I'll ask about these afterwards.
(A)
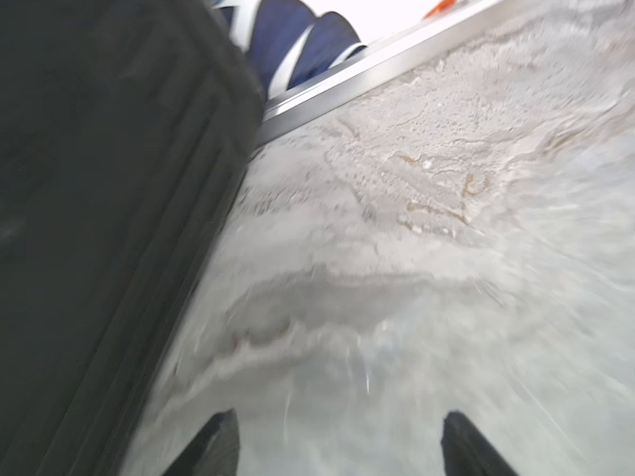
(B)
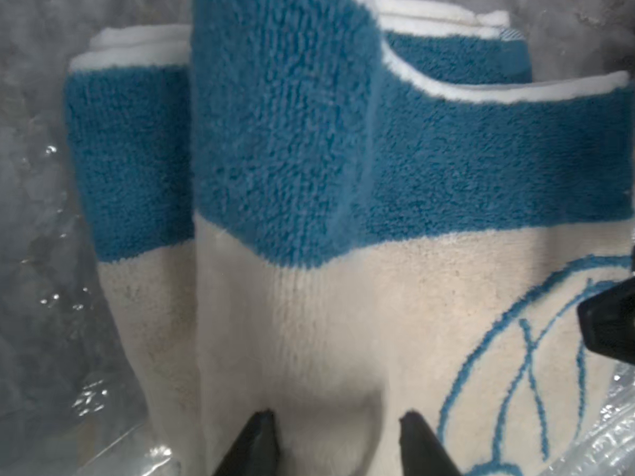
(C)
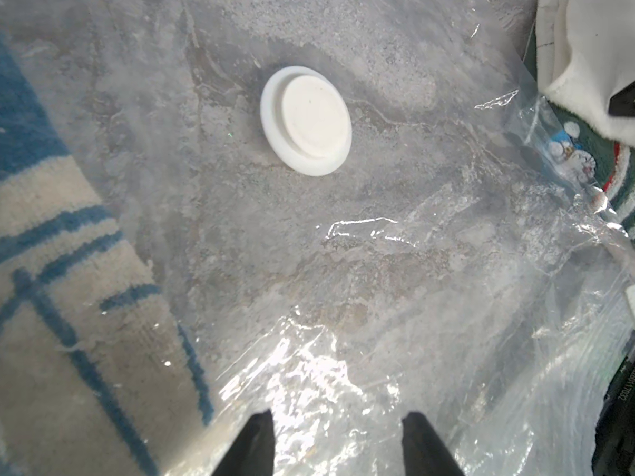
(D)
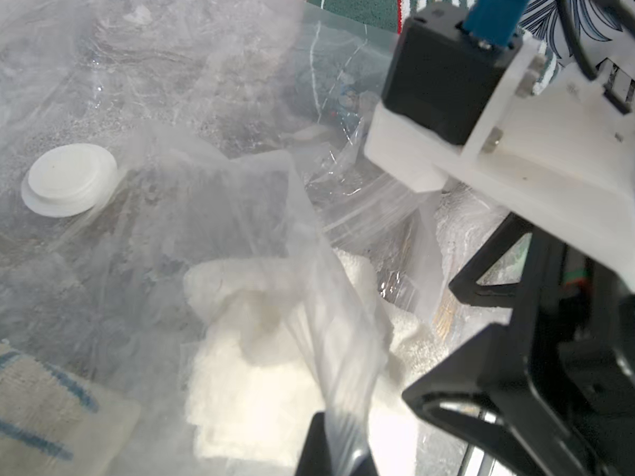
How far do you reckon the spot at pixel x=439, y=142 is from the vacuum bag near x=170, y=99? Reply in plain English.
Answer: The real-world distance between the spot at pixel x=439, y=142 and the vacuum bag near x=170, y=99 is approximately 25.2 centimetres.
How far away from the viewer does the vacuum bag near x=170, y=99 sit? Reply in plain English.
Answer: The distance from the camera to the vacuum bag near x=170, y=99 is 28.9 centimetres.
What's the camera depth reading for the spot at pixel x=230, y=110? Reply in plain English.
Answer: The spot at pixel x=230, y=110 has a depth from the camera of 29.7 centimetres.
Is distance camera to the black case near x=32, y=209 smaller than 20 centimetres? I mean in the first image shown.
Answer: yes
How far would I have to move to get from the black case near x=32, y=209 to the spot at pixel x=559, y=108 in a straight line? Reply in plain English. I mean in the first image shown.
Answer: A straight line from the black case near x=32, y=209 to the spot at pixel x=559, y=108 would be 25.9 centimetres long.
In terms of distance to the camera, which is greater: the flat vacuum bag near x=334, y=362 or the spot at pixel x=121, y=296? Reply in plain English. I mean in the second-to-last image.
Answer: Of the flat vacuum bag near x=334, y=362 and the spot at pixel x=121, y=296, the one sitting further away is the flat vacuum bag near x=334, y=362.
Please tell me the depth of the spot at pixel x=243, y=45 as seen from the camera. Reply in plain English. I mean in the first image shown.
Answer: The estimated depth of the spot at pixel x=243, y=45 from the camera is 25.8 centimetres.
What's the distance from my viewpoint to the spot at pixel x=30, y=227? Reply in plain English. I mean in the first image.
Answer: The camera's distance to the spot at pixel x=30, y=227 comes out to 13.7 centimetres.
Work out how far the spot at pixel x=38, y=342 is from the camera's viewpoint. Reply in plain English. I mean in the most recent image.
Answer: The z-distance from the camera to the spot at pixel x=38, y=342 is 22.3 centimetres.
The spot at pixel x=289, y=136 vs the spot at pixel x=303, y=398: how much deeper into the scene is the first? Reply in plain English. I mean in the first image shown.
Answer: From the camera, the spot at pixel x=289, y=136 is more distant than the spot at pixel x=303, y=398 by 6.8 centimetres.
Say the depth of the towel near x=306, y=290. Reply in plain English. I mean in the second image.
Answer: The z-distance from the camera to the towel near x=306, y=290 is 8.8 centimetres.
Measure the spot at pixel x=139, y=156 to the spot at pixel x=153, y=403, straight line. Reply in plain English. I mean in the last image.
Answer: distance from the spot at pixel x=139, y=156 to the spot at pixel x=153, y=403 is roughly 16.1 centimetres
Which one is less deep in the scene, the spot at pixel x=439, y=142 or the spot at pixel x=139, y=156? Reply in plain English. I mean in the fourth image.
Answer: When the spot at pixel x=439, y=142 and the spot at pixel x=139, y=156 are compared by distance to the camera, the closer is the spot at pixel x=439, y=142.
